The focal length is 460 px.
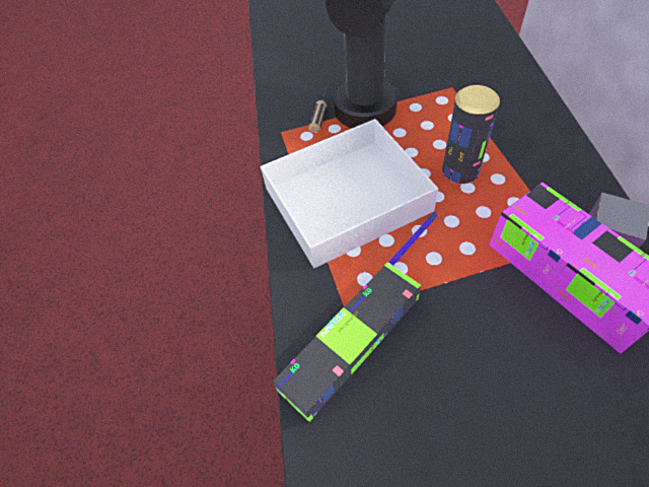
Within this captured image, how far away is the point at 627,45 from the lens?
2.934ft

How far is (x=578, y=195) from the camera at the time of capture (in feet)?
2.10

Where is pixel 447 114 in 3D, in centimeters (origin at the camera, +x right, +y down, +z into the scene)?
(20.0, -21.0, 75.2)

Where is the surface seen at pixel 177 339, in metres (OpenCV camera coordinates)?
(-0.485, 0.317, 1.530)

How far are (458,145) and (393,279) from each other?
0.20 m

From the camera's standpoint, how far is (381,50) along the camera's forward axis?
66.0cm

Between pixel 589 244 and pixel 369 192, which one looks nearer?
pixel 589 244

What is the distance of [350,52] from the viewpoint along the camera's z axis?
66.2cm

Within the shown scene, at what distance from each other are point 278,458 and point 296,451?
0.91m

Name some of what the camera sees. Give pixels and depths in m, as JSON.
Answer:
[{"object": "screwdriver", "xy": [318, 115], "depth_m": 0.746}, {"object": "tray", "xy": [348, 191], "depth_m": 0.671}, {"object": "can", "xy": [470, 133], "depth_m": 0.584}, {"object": "pen", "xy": [413, 238], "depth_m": 0.609}]

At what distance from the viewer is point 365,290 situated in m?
0.54

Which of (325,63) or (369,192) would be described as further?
(325,63)

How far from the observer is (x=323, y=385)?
0.48m

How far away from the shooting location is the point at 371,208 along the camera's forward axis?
2.130 ft

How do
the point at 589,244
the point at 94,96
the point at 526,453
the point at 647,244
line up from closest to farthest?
1. the point at 526,453
2. the point at 589,244
3. the point at 647,244
4. the point at 94,96

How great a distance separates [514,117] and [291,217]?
40.9 cm

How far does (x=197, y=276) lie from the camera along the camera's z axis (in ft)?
5.46

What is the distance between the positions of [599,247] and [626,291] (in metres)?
0.06
